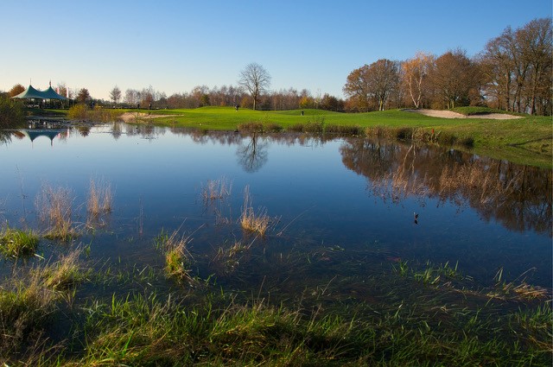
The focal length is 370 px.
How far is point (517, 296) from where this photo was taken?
17.8 ft

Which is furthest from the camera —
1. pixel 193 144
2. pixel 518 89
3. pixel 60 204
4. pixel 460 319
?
pixel 518 89

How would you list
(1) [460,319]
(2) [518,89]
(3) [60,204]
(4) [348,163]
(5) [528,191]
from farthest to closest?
(2) [518,89], (4) [348,163], (5) [528,191], (3) [60,204], (1) [460,319]

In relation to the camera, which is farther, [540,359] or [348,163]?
[348,163]

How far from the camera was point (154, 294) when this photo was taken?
5047 millimetres

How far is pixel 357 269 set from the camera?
6164mm

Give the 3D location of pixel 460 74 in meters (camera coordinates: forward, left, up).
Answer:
(54.75, -27.26, 16.09)

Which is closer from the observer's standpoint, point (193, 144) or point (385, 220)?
point (385, 220)

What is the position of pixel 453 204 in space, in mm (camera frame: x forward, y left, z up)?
(10750, -5127, -602)

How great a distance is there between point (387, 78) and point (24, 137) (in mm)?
63137

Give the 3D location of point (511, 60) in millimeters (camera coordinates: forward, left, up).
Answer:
(47062, -29800, 15696)

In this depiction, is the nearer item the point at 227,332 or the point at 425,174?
the point at 227,332

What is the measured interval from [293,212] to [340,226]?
4.83 feet

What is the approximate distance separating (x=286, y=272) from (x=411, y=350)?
238 cm

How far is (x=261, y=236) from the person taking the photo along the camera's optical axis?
7.57 meters

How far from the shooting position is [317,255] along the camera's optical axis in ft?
22.2

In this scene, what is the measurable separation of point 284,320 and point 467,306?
268 cm

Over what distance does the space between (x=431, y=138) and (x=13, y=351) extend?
29.8 metres

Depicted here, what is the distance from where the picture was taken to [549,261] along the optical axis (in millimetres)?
6898

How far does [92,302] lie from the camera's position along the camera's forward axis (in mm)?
4770

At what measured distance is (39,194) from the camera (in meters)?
9.56

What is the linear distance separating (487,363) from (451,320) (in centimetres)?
81

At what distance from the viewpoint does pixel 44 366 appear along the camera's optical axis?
3.45 m
